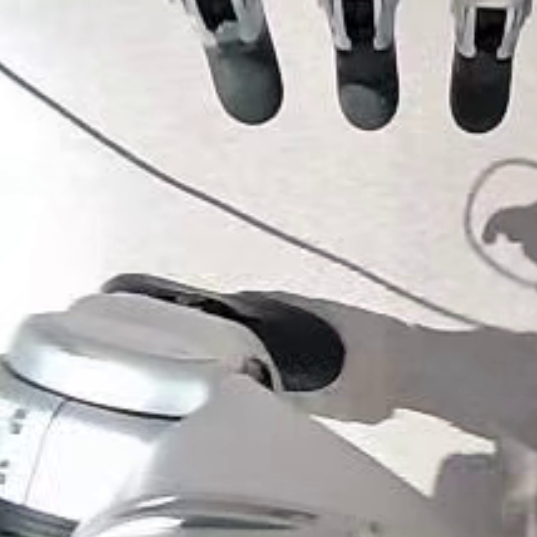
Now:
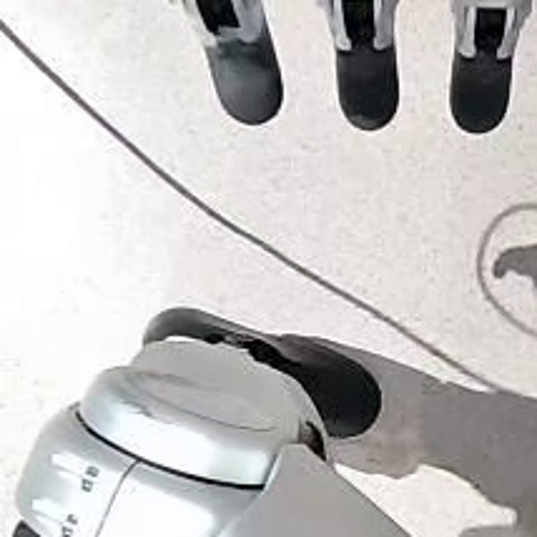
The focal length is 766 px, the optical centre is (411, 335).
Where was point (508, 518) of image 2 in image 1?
[487, 450]
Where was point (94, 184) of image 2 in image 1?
[23, 152]
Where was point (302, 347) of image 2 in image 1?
[262, 304]
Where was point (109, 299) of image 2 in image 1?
[54, 271]
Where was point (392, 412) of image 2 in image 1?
[358, 358]
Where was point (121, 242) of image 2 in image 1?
[60, 210]
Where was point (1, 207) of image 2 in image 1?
out of view
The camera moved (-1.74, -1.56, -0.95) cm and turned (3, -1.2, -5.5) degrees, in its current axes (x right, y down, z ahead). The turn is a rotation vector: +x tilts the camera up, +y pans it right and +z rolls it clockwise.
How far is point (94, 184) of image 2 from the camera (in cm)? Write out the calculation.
In image 1: (23, 152)
Lens distortion: too large to triangulate
Depth by eye ≈ 60.9 cm
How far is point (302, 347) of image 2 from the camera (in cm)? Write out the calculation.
In image 1: (262, 304)
Lens distortion: small
Without the rotation = (262, 304) rotated by (-3, 1.2, 5.5) degrees = (280, 331)
Parallax in x = 280 − 302 = -22 px
Pixels from centre = 280 − 411 = -131 px
Depth = (focal length × move right − pixels from centre × move ahead) / parallax = (766 × (-1.74) − (-131) × (-0.95)) / (-22) = (-1332.84 − 124.45) / (-22) = -1457.29 / (-22) = 66.2 cm
